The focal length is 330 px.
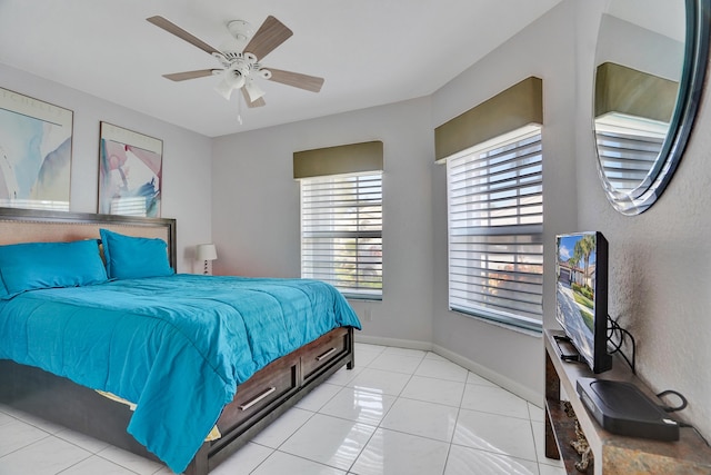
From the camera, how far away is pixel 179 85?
310 centimetres

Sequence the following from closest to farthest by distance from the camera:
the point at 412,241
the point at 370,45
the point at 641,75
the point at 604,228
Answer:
the point at 641,75, the point at 604,228, the point at 370,45, the point at 412,241

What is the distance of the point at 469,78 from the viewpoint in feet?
9.38

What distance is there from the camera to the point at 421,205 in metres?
3.38

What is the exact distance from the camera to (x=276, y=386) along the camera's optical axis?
2.07 m

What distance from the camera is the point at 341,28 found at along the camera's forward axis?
230 cm

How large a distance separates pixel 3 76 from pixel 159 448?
3277 millimetres

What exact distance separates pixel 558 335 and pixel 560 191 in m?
0.97

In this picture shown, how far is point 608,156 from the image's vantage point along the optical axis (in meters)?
1.44

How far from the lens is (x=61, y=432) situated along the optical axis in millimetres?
1953

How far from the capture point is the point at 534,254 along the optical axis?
7.70ft

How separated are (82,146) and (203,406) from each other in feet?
10.3

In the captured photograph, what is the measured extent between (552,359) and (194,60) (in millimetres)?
3197

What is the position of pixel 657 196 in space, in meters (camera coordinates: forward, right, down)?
(1.07, 0.98, -0.13)

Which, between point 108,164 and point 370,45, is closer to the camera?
point 370,45

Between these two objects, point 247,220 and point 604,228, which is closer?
point 604,228

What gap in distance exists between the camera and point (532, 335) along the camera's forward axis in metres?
2.31

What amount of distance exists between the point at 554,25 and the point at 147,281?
370 centimetres

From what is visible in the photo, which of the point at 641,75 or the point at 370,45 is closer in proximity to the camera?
the point at 641,75

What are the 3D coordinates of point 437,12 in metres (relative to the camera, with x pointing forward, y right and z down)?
(2.15, 0.53, -1.46)

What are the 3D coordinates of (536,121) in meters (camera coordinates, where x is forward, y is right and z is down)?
(2.22, 1.22, -0.78)

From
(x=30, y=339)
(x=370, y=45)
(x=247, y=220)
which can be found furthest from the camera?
(x=247, y=220)

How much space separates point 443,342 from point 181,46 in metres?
3.36
